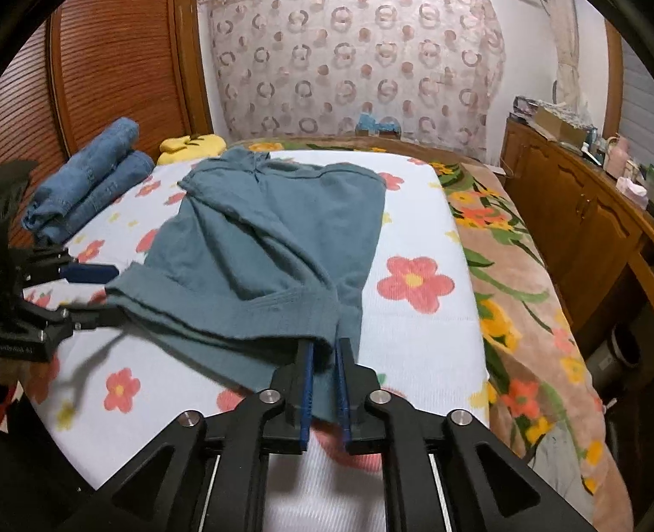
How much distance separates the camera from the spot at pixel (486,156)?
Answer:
1.628 m.
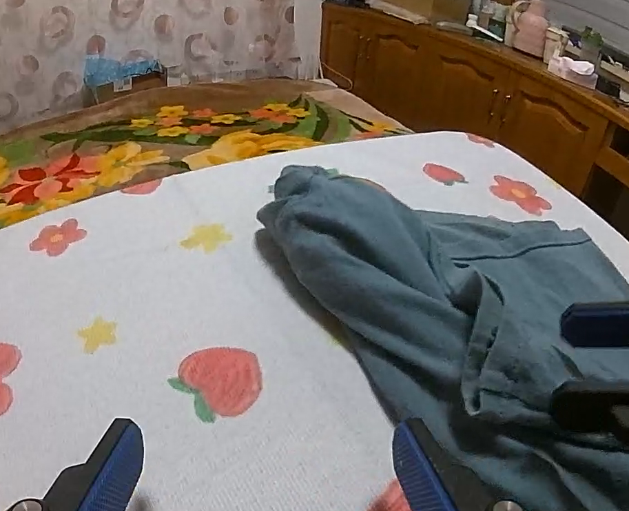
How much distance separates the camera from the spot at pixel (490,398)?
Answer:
0.132 m.
